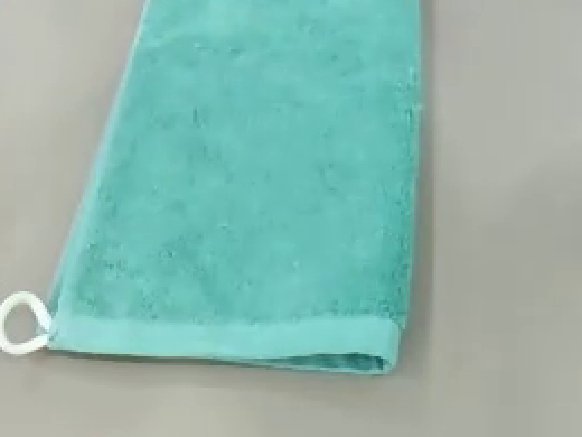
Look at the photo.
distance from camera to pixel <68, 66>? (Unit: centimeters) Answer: 48.5 cm
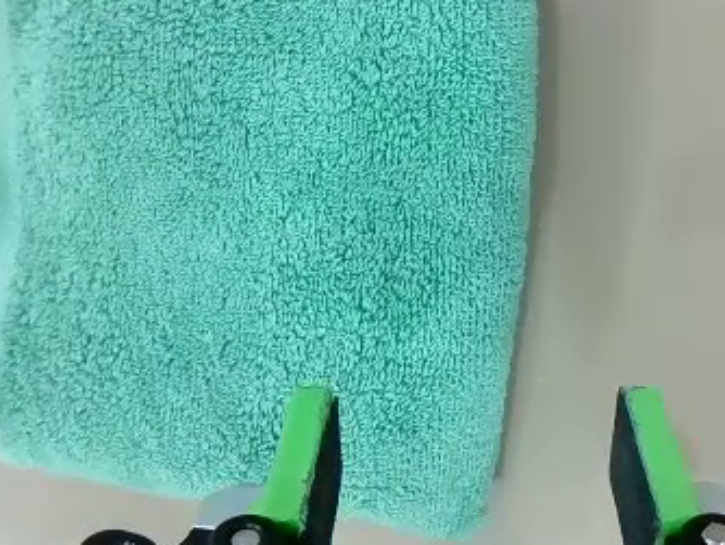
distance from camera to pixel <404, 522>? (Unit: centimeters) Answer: 20.5 cm
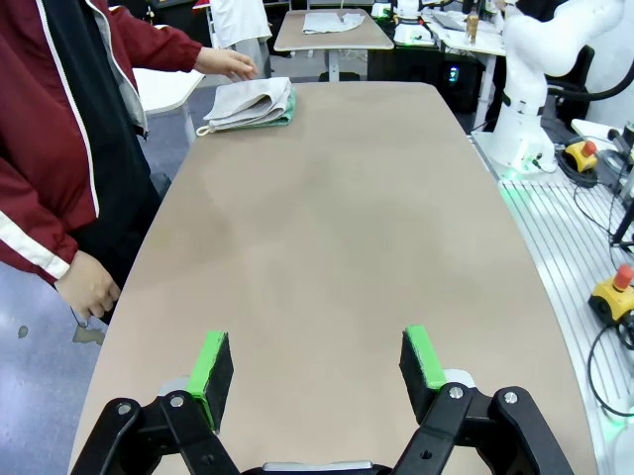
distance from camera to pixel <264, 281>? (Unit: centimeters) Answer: 46.7 cm
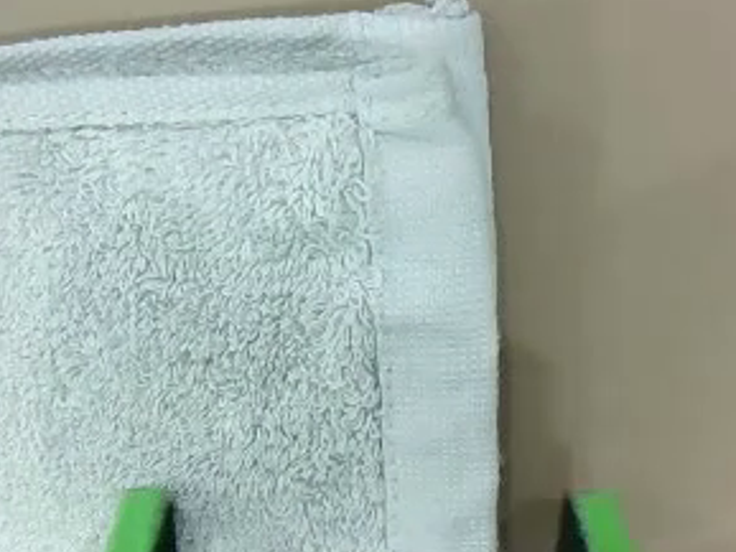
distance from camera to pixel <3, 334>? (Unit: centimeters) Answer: 15.1 cm
